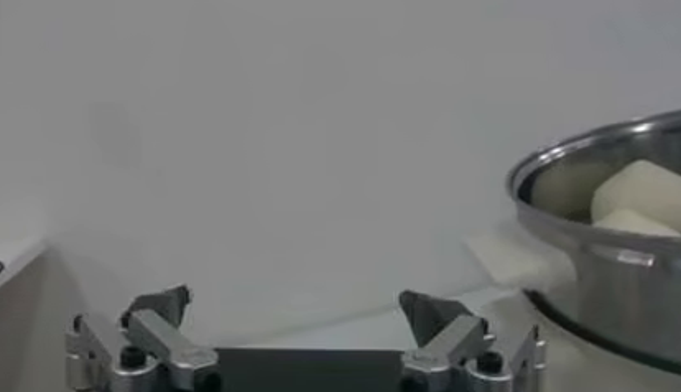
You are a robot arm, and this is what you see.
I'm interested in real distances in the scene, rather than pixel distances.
point-to-point distance the point at 226,112–the point at 298,206 - 14.3 centimetres
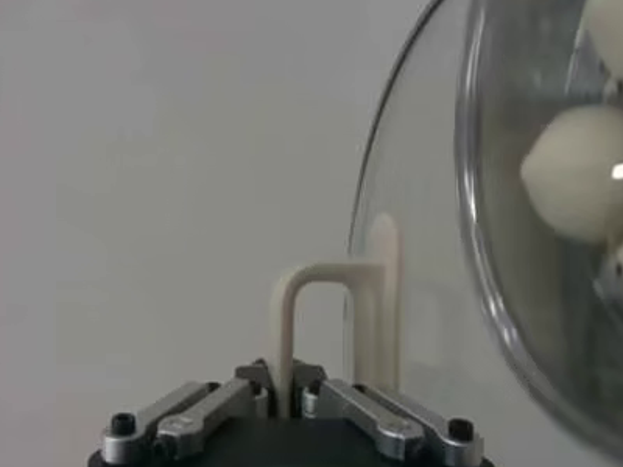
point-to-point distance the point at 385,133–the point at 256,103 - 14.3 centimetres
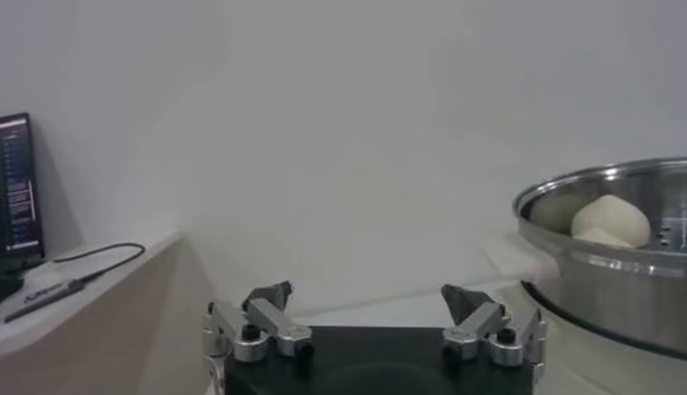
point-to-point distance the point at 32,172–the point at 117,61 - 23.1 centimetres
